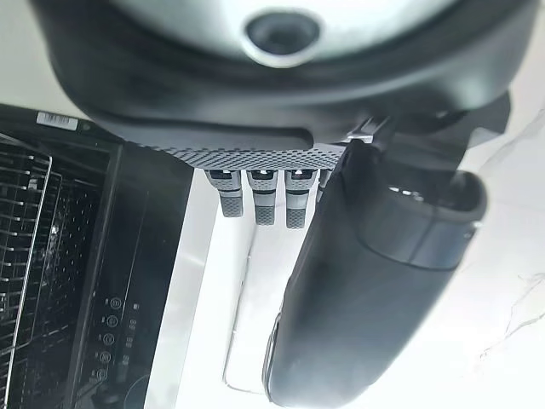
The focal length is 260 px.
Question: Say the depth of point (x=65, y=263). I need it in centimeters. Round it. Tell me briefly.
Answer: It's about 34cm away.

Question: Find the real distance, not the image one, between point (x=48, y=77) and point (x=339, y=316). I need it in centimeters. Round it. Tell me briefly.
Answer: roughly 47cm

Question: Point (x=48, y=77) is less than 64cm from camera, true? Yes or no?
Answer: Yes

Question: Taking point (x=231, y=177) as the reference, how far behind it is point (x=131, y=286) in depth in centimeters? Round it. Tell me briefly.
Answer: 18cm behind.

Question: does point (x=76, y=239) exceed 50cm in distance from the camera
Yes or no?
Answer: No

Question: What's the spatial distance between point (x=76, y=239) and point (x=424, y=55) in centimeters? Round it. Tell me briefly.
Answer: 42cm or so.

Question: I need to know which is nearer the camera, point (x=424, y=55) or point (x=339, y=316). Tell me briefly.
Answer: Should be point (x=424, y=55).

